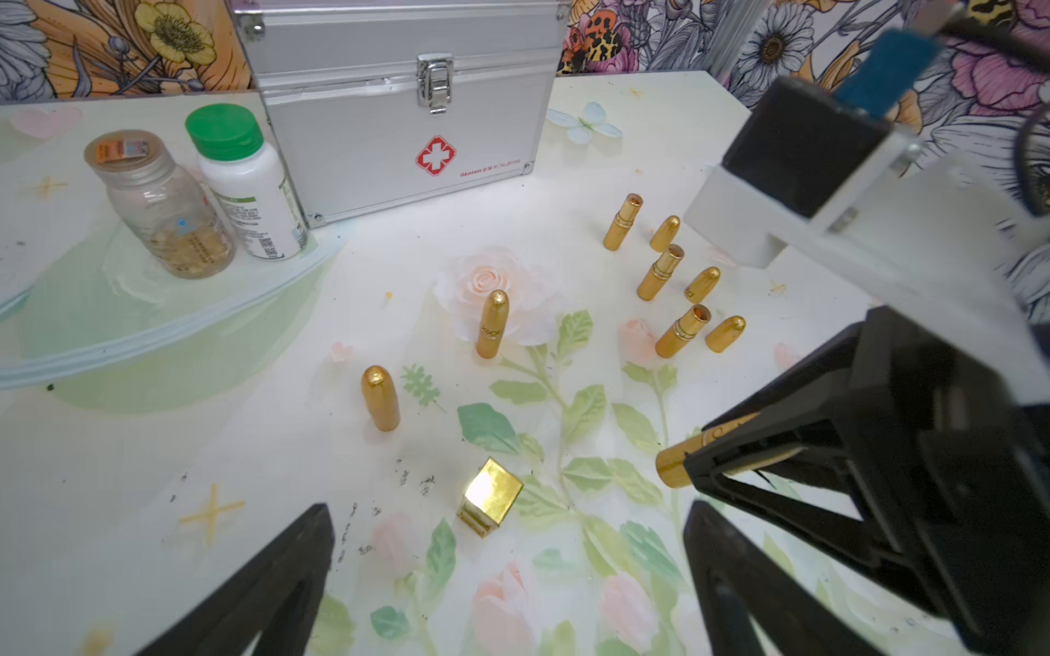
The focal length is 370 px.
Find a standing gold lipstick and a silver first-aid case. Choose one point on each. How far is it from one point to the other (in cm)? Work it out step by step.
Standing gold lipstick: at (493, 332), depth ≈ 27.5 cm
Silver first-aid case: at (365, 129), depth ≈ 30.2 cm
Gap across the image ≈ 18.7 cm
Depth gap = 30.2 − 27.5 = 2.7 cm
Total distance = √(gap across the image² + depth gap²) = √(18.7² + 2.7²) = 18.9 cm
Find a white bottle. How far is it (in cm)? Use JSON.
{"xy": [250, 192], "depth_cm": 26.5}
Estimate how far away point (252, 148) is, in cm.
25.2
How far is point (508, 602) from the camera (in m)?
0.225
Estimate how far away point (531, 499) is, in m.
0.258
